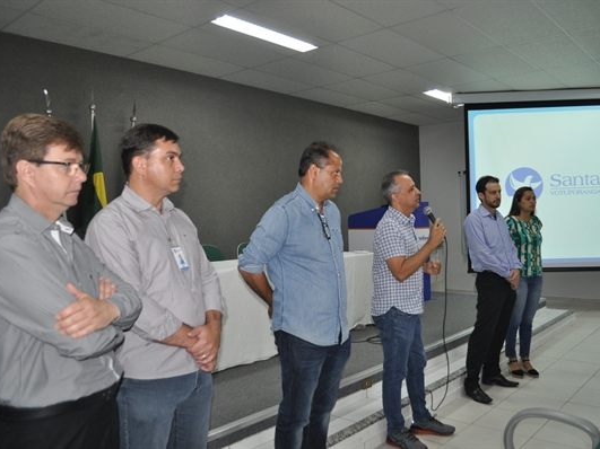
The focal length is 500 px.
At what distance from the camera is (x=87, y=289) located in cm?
130

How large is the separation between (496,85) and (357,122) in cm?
216

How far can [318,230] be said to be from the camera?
6.87 feet

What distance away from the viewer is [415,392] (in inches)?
117

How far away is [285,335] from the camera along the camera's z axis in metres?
2.03

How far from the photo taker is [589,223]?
5631 millimetres

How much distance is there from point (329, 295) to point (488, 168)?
14.1 ft

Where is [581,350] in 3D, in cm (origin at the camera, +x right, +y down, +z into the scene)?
(280, 125, 491)

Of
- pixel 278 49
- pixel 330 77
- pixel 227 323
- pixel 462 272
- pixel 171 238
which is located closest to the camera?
pixel 171 238

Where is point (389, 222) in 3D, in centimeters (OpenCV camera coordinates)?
(49, -1, 272)

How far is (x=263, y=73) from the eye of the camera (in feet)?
18.1

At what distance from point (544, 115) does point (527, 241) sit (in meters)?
2.49

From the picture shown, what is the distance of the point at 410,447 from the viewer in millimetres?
2783

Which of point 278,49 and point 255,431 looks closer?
point 255,431

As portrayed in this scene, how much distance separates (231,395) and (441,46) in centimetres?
367

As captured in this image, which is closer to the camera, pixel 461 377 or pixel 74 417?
pixel 74 417

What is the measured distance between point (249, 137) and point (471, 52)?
8.77ft

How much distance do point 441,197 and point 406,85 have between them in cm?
310

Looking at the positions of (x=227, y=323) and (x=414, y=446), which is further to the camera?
(x=227, y=323)

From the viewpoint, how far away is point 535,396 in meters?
3.66

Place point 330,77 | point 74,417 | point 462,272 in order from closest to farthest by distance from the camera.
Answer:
1. point 74,417
2. point 330,77
3. point 462,272

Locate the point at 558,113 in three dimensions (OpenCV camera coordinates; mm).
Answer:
(2985, -1284, 5685)

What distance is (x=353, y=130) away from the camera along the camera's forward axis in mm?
7529
